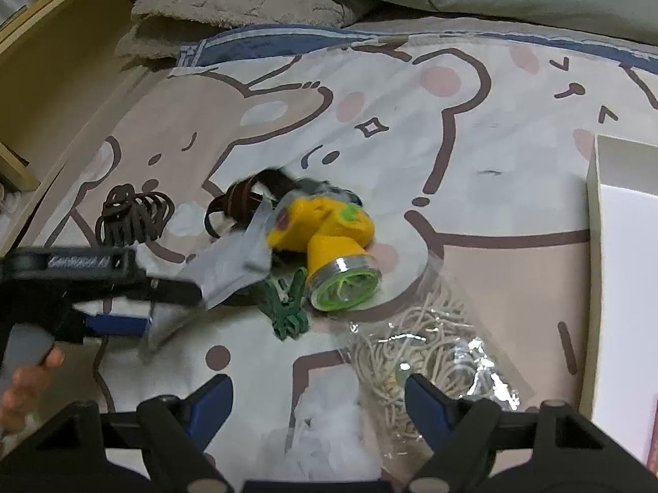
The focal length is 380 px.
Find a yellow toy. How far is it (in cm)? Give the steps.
Pixel: (326, 228)
Endpoints: (296, 198), (368, 298)
Span in pixels = √((368 − 296)² + (298 − 198)²) = 123 px
True span ≈ 8.0 cm
Distance = focal length × true span / span in pixels = 380 × 8.0 / 123 = 24.7 cm
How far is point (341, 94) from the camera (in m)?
0.395
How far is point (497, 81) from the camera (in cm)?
31.6
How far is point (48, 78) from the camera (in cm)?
69.4
